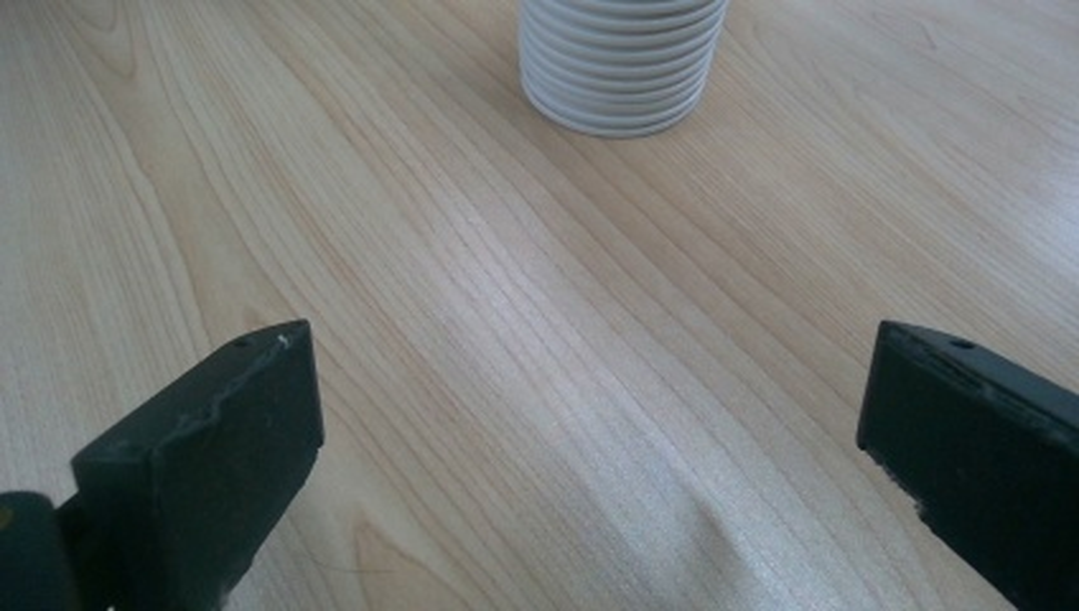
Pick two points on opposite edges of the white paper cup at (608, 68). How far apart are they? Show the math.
True size ≈ 6.8 cm
Edge pixels: (520, 68), (708, 68)
Size in the image = 708 − 520 = 188 px
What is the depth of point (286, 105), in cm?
21.5
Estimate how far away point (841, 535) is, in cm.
13.2
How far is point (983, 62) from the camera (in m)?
0.227
